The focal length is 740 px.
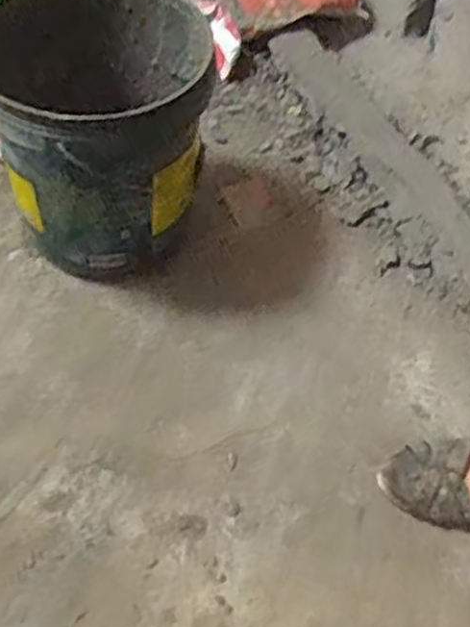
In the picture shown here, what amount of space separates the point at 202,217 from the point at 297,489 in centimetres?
44.8

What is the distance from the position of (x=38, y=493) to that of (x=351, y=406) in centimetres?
42.2

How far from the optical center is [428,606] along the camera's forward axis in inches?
33.70

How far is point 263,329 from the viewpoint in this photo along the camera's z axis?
105.8 cm

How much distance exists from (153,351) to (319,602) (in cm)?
39.3

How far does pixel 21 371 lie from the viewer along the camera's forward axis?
3.274 feet

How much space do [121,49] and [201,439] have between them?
56.6cm

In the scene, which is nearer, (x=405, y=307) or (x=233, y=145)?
(x=405, y=307)

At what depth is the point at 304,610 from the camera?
0.842m

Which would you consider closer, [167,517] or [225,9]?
[167,517]

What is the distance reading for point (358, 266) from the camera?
44.79 inches

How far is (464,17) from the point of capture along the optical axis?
1284 millimetres

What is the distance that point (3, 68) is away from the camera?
95.0 cm

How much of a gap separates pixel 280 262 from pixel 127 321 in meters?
0.251

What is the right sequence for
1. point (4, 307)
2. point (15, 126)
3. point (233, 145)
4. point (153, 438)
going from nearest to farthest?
point (15, 126), point (153, 438), point (4, 307), point (233, 145)

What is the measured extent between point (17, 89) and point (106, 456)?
0.513 m

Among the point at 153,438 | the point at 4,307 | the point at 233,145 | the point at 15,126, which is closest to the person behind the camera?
the point at 15,126

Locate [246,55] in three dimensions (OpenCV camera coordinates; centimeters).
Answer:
(2.0, -46.8, 134.5)

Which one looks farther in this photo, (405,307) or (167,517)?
(405,307)

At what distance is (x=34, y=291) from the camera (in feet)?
3.534

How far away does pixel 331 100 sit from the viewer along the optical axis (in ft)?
4.337

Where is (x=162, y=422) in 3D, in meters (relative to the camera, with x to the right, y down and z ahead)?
(-0.095, 0.143, 0.963)

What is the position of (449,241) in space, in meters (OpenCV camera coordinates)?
(0.321, -0.107, 1.122)
